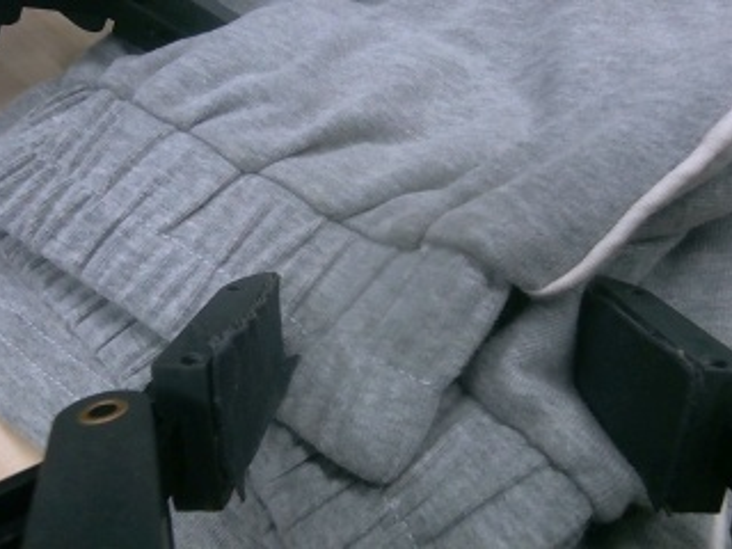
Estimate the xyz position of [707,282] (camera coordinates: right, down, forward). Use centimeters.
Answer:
(6.7, 0.2, 9.5)

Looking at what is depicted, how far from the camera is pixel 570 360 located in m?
0.090

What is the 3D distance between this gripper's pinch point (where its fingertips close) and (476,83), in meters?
0.061

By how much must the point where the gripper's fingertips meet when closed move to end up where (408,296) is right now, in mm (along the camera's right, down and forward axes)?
(-5, -2, -19)

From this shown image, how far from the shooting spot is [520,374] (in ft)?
0.283

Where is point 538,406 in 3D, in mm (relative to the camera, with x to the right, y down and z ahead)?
(29, 22, 83)

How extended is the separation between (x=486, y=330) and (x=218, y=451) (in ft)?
0.155

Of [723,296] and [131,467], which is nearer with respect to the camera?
[131,467]

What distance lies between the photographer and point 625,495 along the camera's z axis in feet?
0.252

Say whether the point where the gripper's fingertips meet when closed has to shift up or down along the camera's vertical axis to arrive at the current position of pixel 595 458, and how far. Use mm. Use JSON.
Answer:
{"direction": "down", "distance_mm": 23}

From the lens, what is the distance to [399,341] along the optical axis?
0.090 meters

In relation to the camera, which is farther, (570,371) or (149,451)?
(570,371)

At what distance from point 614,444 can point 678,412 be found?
0.054 feet

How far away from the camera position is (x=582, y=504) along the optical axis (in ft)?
0.256

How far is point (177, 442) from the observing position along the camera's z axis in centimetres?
6.7

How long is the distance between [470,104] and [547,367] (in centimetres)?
6.8

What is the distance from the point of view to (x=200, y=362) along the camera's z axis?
0.067 m

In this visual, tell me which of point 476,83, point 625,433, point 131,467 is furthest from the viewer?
point 476,83

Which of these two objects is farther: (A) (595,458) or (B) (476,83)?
(B) (476,83)

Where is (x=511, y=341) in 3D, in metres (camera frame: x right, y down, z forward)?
(0.026, 0.012, 0.088)

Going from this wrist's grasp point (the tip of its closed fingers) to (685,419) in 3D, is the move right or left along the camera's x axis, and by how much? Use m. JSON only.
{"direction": "right", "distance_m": 0.030}

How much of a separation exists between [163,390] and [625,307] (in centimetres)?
7.1

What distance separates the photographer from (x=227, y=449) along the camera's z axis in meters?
0.070

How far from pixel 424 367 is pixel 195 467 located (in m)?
0.039

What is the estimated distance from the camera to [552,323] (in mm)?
89

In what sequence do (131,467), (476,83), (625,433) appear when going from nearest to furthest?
1. (131,467)
2. (625,433)
3. (476,83)
